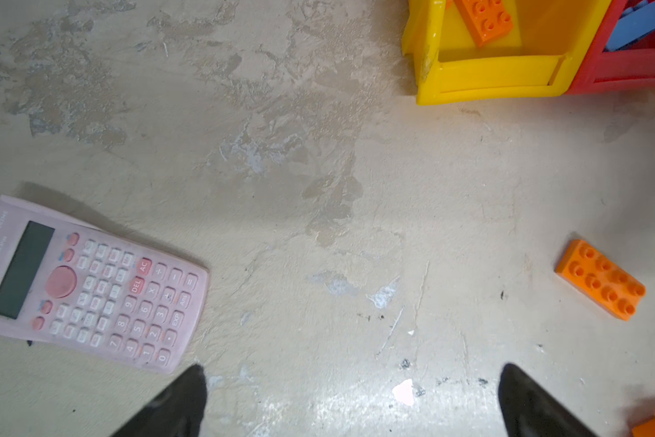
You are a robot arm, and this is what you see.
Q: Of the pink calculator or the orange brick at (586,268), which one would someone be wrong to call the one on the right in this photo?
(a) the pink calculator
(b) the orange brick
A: a
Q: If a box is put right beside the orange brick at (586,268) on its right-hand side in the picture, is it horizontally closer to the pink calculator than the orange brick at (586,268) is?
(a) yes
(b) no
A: b
